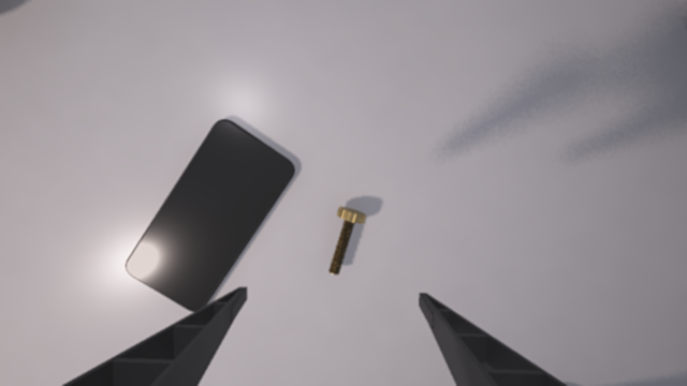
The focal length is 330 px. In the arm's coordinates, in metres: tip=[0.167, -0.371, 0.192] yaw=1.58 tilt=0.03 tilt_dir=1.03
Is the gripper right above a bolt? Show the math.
Bolt: at (345, 236)
Spot straight below the gripper: (331, 228)
Error right in the picture ≈ 0.011 m
Error up in the picture ≈ -0.003 m
Picture right, in the arm's axes = (cos(yaw), sin(yaw)) = (cos(1.58), sin(1.58)) = (-0.009, 1.000)
Picture up, in the arm's axes = (-sin(yaw), cos(yaw)) = (-1.000, -0.009)
Move = error right * picture right + error up * picture up = 0.011 * (-0.009, 1.000) + (-0.003) * (-1.000, -0.009) = (0.003, 0.011) m
New position = tip + move = (0.167, -0.371) + (0.003, 0.011) = (0.170, -0.360) m
Length of the move = sqrt(0.003^2 + 0.011^2) = 0.011 m
Lined up (within 0.02 m)? 0.011 < 0.02, so yes
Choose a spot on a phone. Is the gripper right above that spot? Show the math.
Phone: at (209, 216)
Spot straight below the gripper: (331, 228)
Error right in the picture ≈ -0.101 m
Error up in the picture ≈ 0.009 m
Picture right, in the arm's axes = (cos(yaw), sin(yaw)) = (cos(1.58), sin(1.58)) = (-0.009, 1.000)
Picture up, in the arm's axes = (-sin(yaw), cos(yaw)) = (-1.000, -0.009)
Move = error right * picture right + error up * picture up = -0.101 * (-0.009, 1.000) + 0.009 * (-1.000, -0.009) = (-0.008, -0.101) m
New position = tip + move = (0.167, -0.371) + (-0.008, -0.101) = (0.159, -0.472) m
Length of the move = sqrt((-0.008)^2 + (-0.101)^2) = 0.101 m
Lined up (within 0.02 m)? 0.101 >= 0.02, so no
